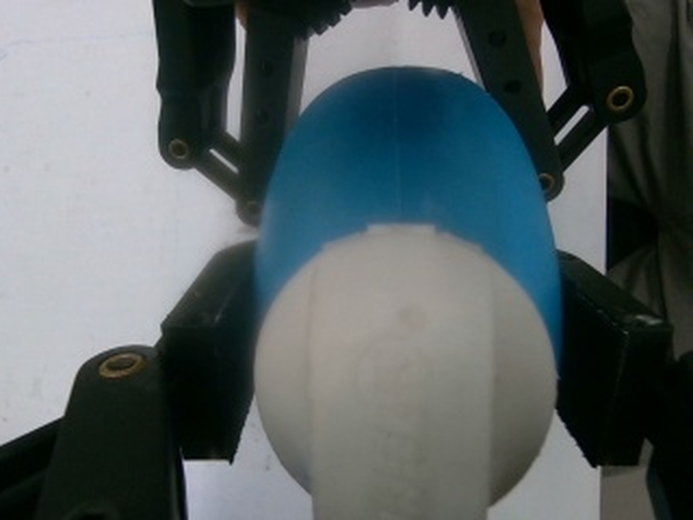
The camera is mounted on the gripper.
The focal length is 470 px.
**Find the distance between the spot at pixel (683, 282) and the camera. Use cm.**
41.8 centimeters

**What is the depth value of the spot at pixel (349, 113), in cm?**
6.5 centimeters

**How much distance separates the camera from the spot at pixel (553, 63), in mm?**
316 millimeters

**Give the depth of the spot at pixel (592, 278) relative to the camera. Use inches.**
3.3 inches

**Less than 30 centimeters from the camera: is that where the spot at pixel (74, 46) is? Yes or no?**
no

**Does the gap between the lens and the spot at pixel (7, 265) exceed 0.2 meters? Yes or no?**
yes

